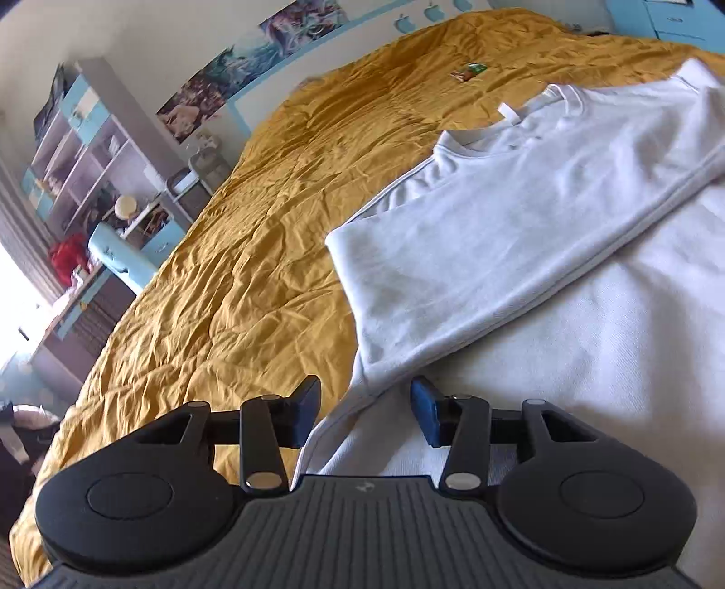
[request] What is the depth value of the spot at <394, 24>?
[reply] Around 129.5 cm.
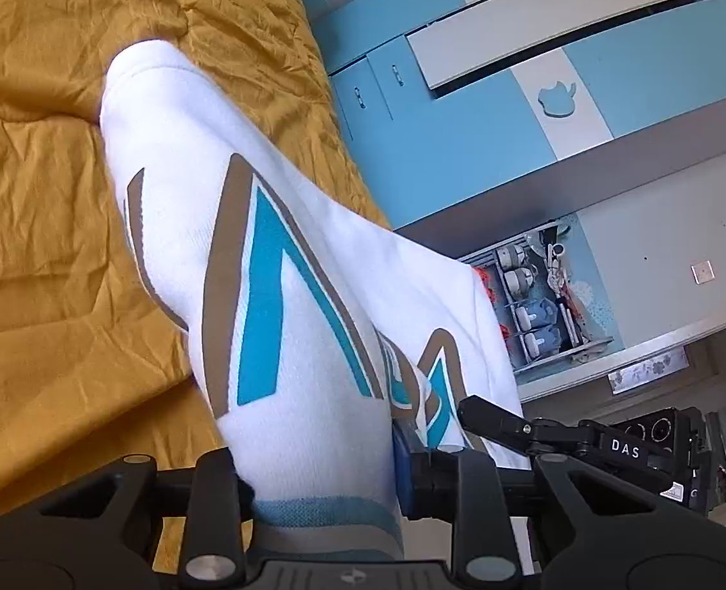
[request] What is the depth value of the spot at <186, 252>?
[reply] Around 11.6 cm.
